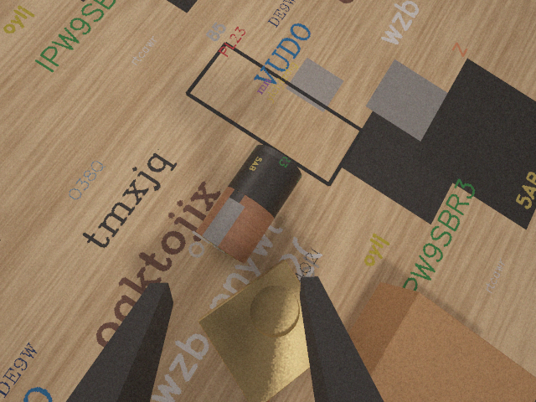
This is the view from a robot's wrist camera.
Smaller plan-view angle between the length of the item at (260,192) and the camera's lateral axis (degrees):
57
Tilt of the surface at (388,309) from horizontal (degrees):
90
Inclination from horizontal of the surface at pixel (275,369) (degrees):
0
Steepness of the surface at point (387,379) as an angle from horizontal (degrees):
0
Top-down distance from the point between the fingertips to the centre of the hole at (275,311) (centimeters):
3
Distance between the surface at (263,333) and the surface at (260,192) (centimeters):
8
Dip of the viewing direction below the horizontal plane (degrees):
80
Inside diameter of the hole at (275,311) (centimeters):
3
